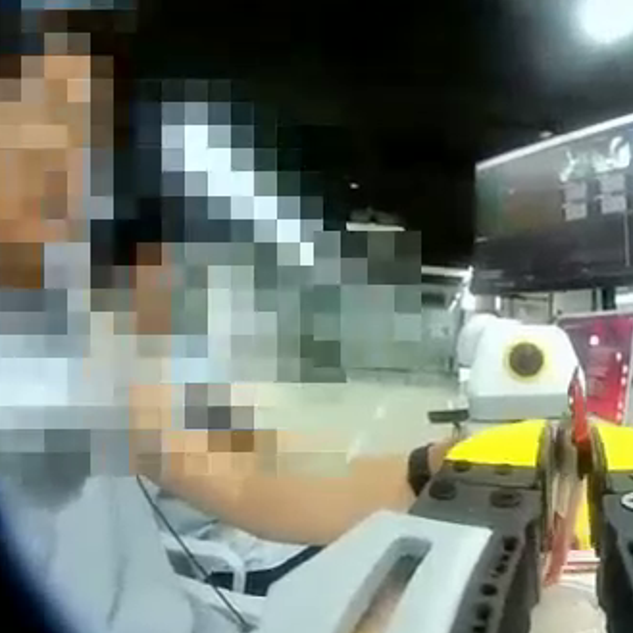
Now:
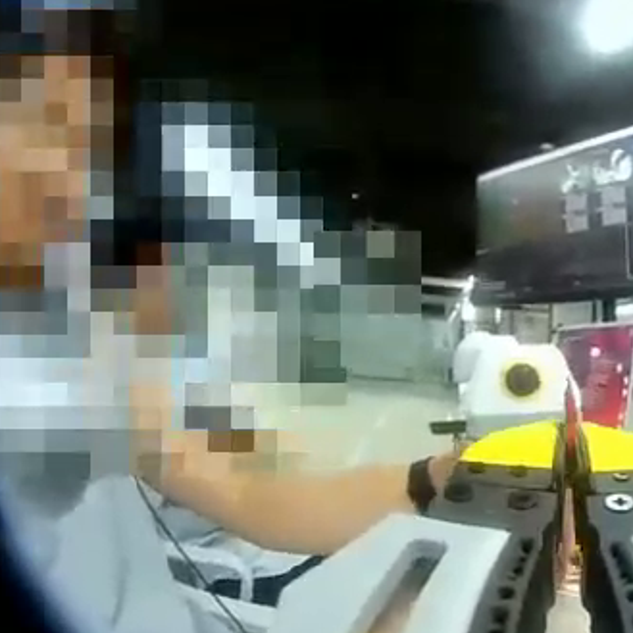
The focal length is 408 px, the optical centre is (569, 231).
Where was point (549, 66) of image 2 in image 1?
[547, 55]
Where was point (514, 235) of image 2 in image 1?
[513, 224]
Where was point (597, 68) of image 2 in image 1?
[595, 57]
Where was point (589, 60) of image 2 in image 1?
[587, 49]
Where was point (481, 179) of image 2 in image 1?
[480, 168]
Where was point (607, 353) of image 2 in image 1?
[606, 341]
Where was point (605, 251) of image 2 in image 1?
[604, 239]
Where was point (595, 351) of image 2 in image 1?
[594, 339]
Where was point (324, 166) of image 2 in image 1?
[322, 158]
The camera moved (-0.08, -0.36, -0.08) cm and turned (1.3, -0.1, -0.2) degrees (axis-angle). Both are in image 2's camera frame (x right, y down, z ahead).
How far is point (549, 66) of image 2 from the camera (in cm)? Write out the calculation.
In image 1: (547, 55)
Lens distortion: too large to triangulate
Estimated depth ≈ 236.1 cm
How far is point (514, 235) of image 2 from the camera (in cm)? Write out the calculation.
In image 1: (513, 224)
Lens distortion: small
Without the rotation = (513, 224) rotated by (-1.3, 0.1, 0.2) degrees = (514, 233)
Parallax in y = 233 − 235 = -2 px, too small to triangulate
Estimated depth ≈ 96.7 cm
